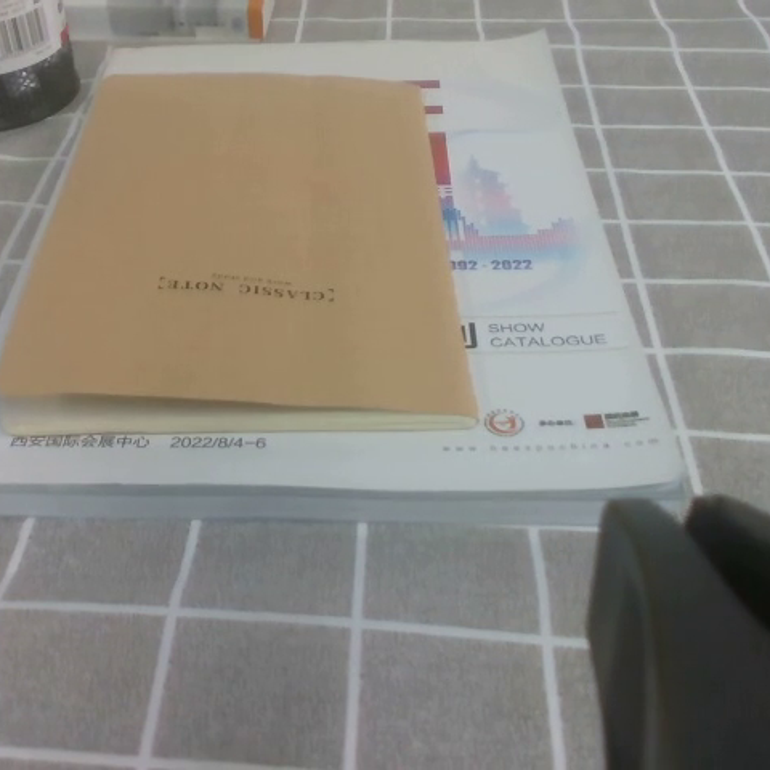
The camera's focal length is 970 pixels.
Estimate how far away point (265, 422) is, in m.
0.29
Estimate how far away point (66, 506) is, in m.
0.28
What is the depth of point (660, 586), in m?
0.10
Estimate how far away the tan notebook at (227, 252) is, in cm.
33.7
